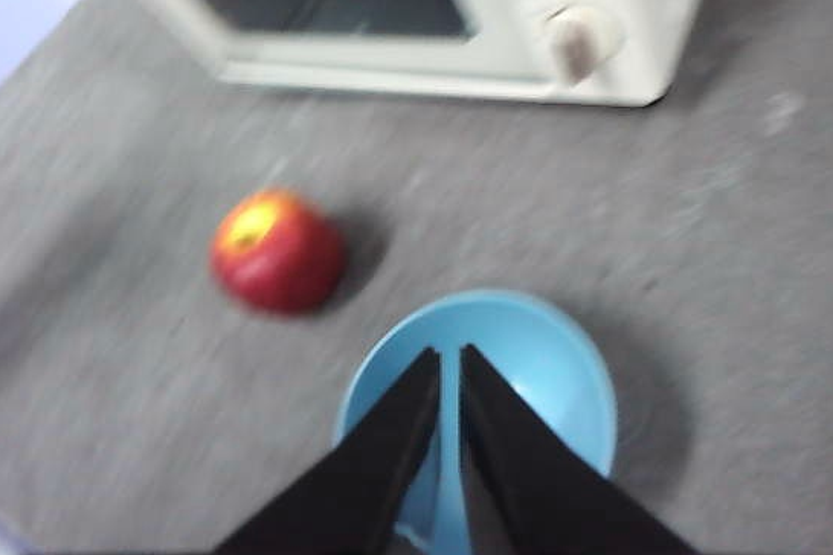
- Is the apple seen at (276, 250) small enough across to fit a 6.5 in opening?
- yes
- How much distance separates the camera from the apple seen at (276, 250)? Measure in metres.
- 0.375 m
